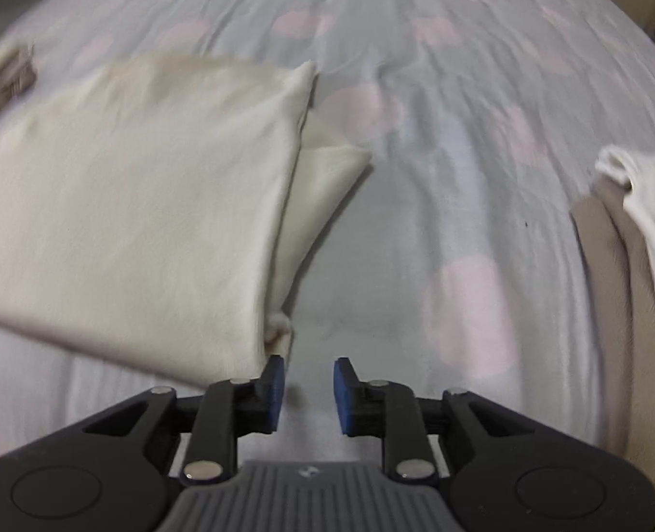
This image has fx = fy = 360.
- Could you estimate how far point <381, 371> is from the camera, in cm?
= 18.4
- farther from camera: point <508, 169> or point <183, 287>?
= point <508, 169>
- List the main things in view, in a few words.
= Folded cream cloth, brown and white fabric items, polka-dot sheet, black gripper
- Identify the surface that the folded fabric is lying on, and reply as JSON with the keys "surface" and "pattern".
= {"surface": "grey fabric sheet", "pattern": "pink dots"}
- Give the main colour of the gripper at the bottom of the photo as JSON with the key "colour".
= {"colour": "black"}
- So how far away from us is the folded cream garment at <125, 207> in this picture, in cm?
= 22.6
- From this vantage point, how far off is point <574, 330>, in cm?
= 19.0
